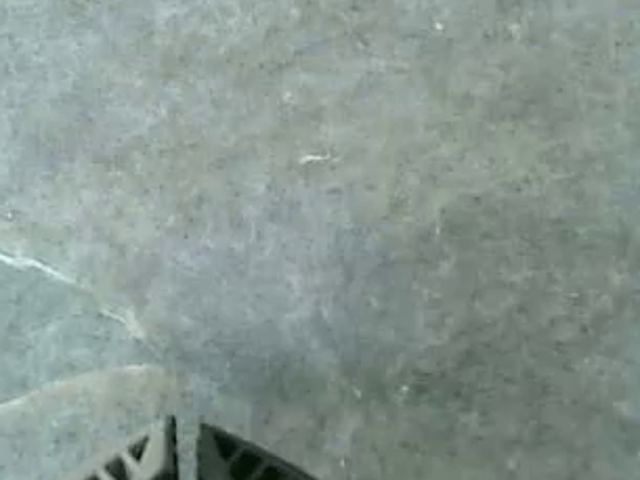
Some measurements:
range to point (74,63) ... 17 centimeters
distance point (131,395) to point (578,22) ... 10 centimeters
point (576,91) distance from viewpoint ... 17 centimeters
